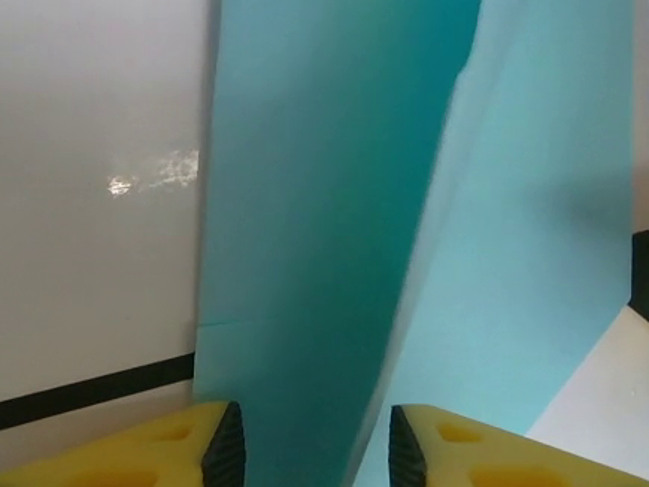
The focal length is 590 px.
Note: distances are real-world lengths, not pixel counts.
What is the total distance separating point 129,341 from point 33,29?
4.6cm

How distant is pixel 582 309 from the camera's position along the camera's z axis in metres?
0.132

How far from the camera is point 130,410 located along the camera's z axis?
0.089 m

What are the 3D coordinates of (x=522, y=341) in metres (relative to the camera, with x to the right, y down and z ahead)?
(0.041, 0.020, 0.124)

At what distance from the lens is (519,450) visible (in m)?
0.075

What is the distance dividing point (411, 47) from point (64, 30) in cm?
5.5

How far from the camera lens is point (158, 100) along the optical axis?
8.6 cm

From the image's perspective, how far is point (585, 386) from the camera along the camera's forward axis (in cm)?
13.8

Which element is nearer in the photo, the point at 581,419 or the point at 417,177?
the point at 417,177

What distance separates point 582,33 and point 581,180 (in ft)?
0.102

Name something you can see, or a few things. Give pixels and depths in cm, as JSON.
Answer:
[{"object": "paper", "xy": [340, 153], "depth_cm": 9.7}]

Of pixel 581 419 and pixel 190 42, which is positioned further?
pixel 581 419

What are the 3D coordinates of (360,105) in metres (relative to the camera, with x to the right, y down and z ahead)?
(0.006, -0.023, 0.098)

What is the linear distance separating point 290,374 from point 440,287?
33 millimetres

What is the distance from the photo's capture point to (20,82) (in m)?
0.077

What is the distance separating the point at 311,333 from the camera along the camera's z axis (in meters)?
0.099

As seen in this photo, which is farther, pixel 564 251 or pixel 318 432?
pixel 564 251

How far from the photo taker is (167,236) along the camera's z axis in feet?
0.291
